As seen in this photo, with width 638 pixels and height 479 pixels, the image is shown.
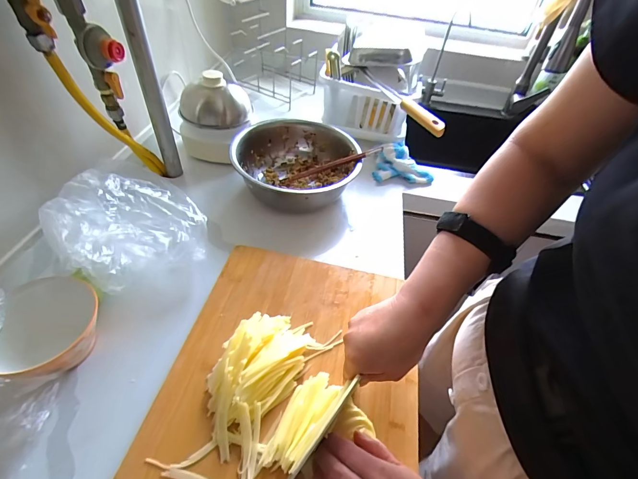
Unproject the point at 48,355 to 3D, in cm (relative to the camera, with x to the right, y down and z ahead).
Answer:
(-37.0, 15.9, 43.7)

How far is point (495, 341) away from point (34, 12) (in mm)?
639

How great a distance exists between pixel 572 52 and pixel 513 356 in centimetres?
87.2

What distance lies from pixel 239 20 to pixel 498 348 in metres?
1.028

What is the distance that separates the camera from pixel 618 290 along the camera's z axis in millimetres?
191

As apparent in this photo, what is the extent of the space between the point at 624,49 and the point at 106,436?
0.614 metres

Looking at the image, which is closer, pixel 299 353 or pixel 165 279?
pixel 299 353

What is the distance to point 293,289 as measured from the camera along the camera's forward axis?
0.505 m

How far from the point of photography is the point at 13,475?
13.08 inches

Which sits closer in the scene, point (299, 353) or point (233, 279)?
point (299, 353)

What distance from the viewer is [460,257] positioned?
323mm

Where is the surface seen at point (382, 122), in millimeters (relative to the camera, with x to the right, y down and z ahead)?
(163, -300, 821)

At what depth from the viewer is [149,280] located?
0.491 m

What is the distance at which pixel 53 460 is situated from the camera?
35.5 centimetres

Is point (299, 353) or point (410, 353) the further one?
point (299, 353)

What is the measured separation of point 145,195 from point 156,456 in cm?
33.6

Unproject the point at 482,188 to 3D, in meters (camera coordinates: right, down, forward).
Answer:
(0.167, -0.052, 0.327)

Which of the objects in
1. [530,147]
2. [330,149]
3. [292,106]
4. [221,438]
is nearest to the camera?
[530,147]

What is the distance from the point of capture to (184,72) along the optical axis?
1033mm

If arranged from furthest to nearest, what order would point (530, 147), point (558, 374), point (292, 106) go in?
point (292, 106) → point (530, 147) → point (558, 374)

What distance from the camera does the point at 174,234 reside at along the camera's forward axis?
49.3cm

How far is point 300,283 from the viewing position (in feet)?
1.692

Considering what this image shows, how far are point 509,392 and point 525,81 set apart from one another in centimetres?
109.7
